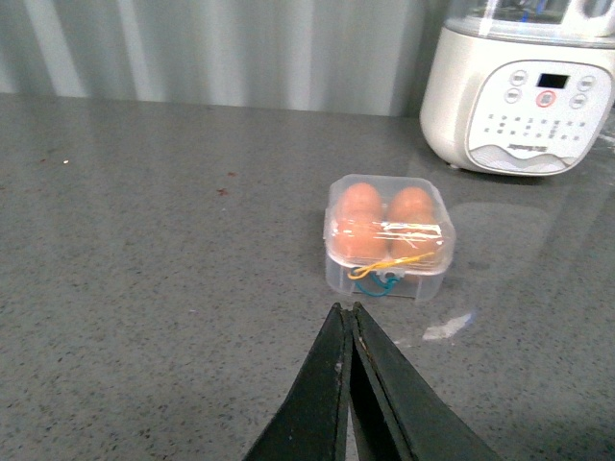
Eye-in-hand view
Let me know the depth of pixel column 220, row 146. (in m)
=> 0.556 metres
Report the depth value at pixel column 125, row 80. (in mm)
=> 702 millimetres
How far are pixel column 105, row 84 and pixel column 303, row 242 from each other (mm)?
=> 585 millimetres
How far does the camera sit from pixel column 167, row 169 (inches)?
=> 18.9 inches
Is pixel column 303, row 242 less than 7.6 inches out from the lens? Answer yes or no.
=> No
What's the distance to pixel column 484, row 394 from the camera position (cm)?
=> 23.7 centimetres
